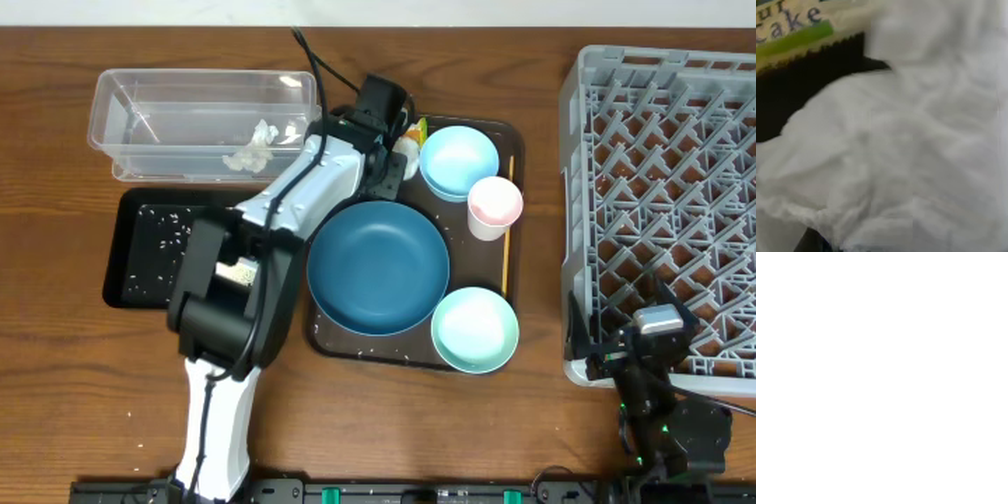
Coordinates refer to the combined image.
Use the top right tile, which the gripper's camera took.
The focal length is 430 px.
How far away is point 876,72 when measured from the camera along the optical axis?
98 mm

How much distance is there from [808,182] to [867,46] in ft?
0.12

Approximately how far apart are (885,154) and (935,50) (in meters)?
0.03

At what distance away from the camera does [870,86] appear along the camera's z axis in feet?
0.32

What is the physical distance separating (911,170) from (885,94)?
1.8cm

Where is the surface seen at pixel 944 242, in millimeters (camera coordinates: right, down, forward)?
(13, 26, 98)

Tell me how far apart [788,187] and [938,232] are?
3.4cm

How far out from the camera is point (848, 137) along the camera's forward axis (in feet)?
0.31

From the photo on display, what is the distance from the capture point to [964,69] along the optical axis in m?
0.10

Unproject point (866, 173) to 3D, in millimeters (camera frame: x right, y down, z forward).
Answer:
(-4, 10, 93)

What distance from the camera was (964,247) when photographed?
10.0 cm

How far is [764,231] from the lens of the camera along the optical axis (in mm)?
95

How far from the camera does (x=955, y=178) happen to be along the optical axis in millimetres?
94

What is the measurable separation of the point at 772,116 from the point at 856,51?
0.03 metres

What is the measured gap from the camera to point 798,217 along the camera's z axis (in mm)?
93

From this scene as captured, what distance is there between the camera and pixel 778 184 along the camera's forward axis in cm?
9.5

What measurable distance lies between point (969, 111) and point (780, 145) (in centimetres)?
4.3

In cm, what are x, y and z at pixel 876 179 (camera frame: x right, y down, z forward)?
(-0.1, 1.1, 9.3)
